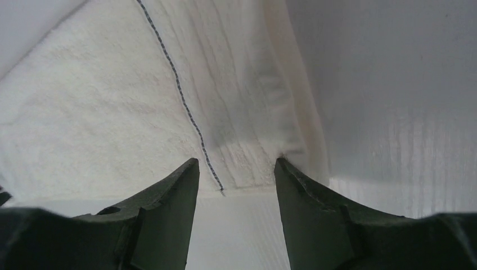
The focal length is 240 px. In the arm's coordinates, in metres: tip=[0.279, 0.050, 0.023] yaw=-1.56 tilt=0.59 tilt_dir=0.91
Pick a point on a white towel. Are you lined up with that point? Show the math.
White towel: pixel (125, 102)
Spot straight below the gripper: (245, 153)
Offset right in the picture ~ -0.102 m
Offset up in the picture ~ 0.017 m
Picture right, in the arm's axes = (cos(yaw), sin(yaw)) = (cos(-1.56), sin(-1.56)) = (0.011, -1.000)
Picture up, in the arm's axes = (-sin(yaw), cos(yaw)) = (1.000, 0.011)
Move = offset right * picture right + offset up * picture up = -0.102 * (0.011, -1.000) + 0.017 * (1.000, 0.011) = (0.016, 0.102) m
New position = tip + move = (0.279, 0.050) + (0.016, 0.102) = (0.295, 0.152) m
Length of the move = sqrt(0.016**2 + 0.102**2) = 0.103 m
Lined up (within 0.02 m)? 0.103 >= 0.02, so no
